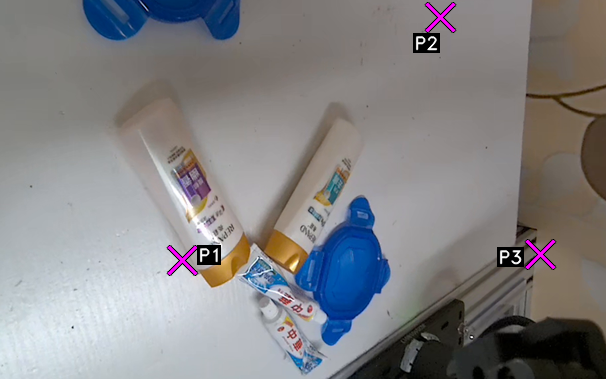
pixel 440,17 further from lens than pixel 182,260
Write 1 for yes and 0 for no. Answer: 1
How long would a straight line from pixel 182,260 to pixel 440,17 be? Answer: about 33.0 cm
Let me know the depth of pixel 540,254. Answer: about 70.1 cm
